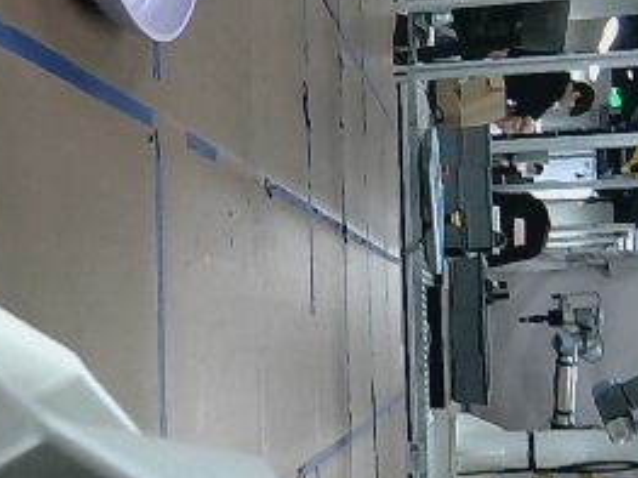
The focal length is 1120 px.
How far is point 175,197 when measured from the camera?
634 mm

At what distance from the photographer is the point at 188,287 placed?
649 millimetres

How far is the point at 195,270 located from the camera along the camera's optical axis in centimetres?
66.8

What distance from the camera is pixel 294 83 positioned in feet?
3.316

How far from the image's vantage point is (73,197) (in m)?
0.483

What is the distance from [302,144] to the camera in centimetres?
104.3

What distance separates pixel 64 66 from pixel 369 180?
1.094 meters

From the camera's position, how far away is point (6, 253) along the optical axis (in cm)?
41.5

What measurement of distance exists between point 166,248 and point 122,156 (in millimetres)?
78

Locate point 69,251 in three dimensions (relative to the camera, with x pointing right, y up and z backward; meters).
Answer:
(-0.106, -0.005, -0.475)

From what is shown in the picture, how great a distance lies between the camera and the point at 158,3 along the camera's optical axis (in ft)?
1.838

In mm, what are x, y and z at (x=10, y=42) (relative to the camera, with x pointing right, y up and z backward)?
(-117, 75, -424)

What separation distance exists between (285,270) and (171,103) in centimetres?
33.5

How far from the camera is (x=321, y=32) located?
45.64 inches

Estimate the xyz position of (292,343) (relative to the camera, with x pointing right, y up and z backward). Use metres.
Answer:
(-0.023, -0.089, -0.958)
